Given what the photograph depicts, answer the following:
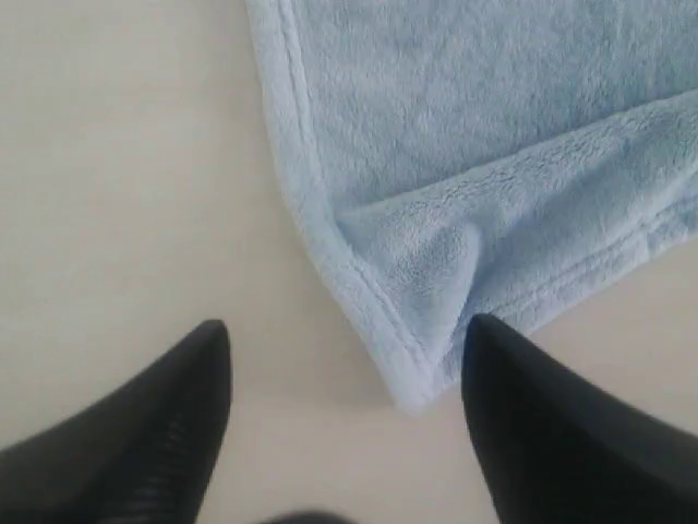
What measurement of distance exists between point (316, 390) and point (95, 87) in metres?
0.200

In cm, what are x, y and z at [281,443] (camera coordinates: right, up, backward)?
(-3.5, -11.2, -29.3)

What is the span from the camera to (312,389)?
289 mm

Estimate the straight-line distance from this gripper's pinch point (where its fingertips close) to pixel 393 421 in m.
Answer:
0.181

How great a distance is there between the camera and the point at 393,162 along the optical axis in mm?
275

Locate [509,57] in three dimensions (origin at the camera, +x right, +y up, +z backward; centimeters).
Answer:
(8.0, 8.9, -26.6)

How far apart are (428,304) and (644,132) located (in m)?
0.133

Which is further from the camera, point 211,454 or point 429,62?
point 429,62

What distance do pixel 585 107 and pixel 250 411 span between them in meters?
0.233

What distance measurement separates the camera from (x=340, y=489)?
29.2cm

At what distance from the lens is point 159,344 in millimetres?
297

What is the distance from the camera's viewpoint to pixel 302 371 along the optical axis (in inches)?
11.39

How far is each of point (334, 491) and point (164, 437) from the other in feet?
0.786

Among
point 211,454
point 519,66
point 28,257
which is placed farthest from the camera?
point 28,257

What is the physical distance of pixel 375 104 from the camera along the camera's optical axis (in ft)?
0.898

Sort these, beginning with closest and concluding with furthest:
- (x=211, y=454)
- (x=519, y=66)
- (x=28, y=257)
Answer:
(x=211, y=454), (x=519, y=66), (x=28, y=257)

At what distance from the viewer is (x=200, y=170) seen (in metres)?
0.287

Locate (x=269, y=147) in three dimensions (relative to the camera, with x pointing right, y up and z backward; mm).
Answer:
(-40, 47, -282)

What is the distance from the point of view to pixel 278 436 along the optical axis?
0.962 ft

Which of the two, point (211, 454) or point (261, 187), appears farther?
point (261, 187)

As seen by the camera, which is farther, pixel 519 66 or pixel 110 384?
pixel 110 384

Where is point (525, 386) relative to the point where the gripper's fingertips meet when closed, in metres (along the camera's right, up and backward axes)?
(0.027, 0.008, 0.031)

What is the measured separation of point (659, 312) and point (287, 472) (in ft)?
0.686

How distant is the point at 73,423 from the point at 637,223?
26.5 cm

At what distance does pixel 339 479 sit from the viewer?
292 mm

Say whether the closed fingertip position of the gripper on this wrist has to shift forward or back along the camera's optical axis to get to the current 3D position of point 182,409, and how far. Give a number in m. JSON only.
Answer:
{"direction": "back", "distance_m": 0.031}

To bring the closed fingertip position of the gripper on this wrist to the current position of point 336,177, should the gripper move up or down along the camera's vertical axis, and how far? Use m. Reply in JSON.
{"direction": "up", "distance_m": 0.063}
